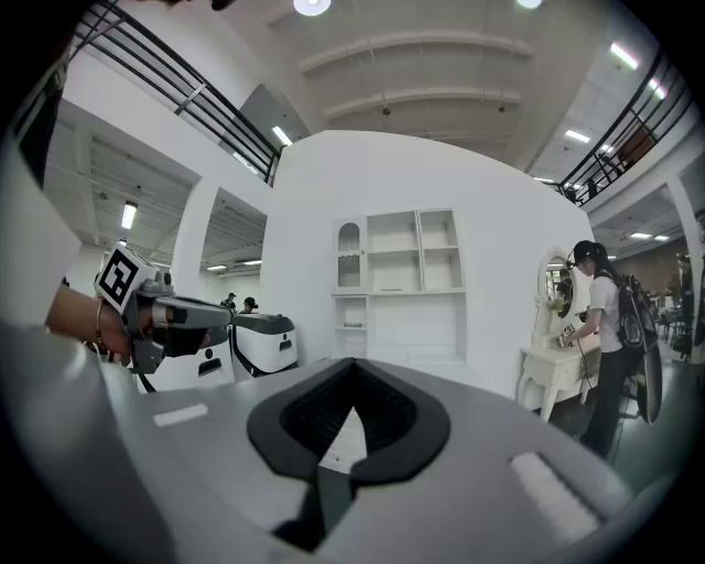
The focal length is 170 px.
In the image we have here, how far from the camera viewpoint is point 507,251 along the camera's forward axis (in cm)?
115.7

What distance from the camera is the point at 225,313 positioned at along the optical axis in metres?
0.19

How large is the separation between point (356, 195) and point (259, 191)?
1420 mm

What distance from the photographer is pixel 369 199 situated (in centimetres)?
161.7

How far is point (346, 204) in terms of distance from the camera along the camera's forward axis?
5.554 ft

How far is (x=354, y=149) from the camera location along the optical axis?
5.944ft

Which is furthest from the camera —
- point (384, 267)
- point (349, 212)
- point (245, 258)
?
point (245, 258)

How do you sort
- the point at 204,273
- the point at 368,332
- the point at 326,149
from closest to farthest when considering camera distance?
1. the point at 368,332
2. the point at 326,149
3. the point at 204,273

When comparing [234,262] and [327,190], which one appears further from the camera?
[234,262]

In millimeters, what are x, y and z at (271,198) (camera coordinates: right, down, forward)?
(-1222, -1158, 2148)

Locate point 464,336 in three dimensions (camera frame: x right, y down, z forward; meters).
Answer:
(0.788, 0.423, 1.041)

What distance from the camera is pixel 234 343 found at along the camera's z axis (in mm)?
1059

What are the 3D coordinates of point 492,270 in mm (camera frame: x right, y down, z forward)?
(1175, -65, 1183)

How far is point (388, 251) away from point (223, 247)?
177.83 inches

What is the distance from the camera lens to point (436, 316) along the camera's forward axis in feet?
4.21

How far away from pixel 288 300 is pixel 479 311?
1868 millimetres

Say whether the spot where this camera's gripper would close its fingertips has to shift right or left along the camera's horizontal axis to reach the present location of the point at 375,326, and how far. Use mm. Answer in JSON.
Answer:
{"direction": "right", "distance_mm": 181}

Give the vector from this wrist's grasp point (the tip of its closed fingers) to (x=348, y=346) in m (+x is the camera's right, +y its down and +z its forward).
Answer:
(-0.053, 0.575, 1.352)

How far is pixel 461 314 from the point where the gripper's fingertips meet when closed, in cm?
132.2

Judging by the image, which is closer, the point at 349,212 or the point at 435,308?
the point at 435,308

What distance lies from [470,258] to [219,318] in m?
1.61

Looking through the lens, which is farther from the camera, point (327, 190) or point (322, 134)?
point (322, 134)

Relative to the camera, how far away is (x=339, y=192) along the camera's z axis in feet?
5.73

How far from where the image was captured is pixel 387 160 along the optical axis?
164.1cm

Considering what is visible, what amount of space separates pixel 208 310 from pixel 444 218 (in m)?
1.54

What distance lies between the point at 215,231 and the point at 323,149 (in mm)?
2647

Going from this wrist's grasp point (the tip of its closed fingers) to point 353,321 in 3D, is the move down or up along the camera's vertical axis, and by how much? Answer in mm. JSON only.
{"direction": "down", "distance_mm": 344}
